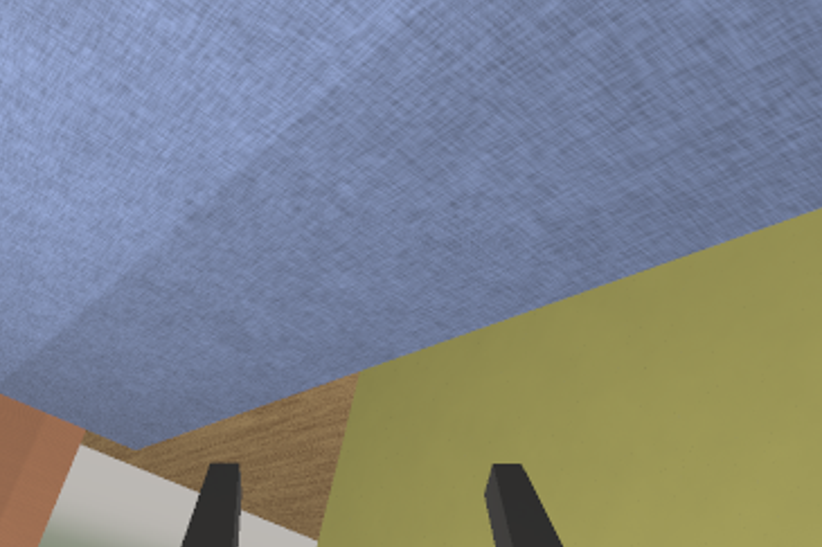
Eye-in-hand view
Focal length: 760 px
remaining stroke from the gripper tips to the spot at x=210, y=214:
30.8 cm
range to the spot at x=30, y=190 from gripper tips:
41.5 cm
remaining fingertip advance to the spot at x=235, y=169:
28.6 cm
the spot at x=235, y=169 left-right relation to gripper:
left
